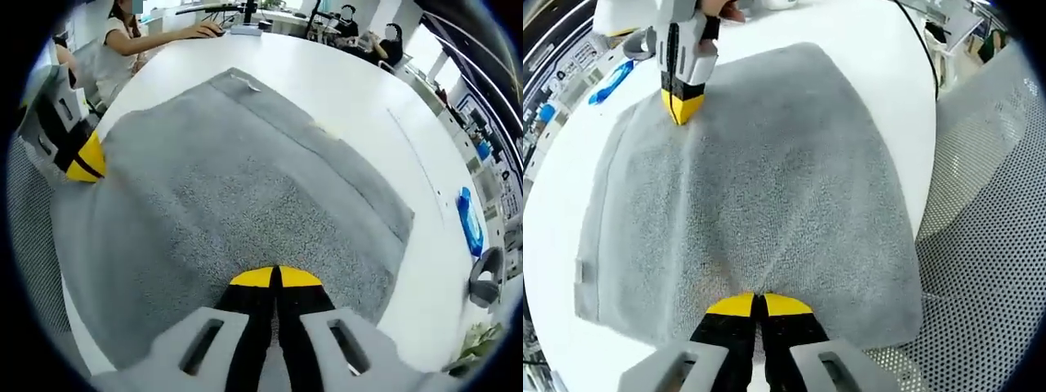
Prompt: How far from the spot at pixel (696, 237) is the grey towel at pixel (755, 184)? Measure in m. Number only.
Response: 0.059

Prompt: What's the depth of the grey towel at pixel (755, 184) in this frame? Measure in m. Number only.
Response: 0.145

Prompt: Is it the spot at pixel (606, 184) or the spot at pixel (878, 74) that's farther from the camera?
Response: spot at pixel (878, 74)

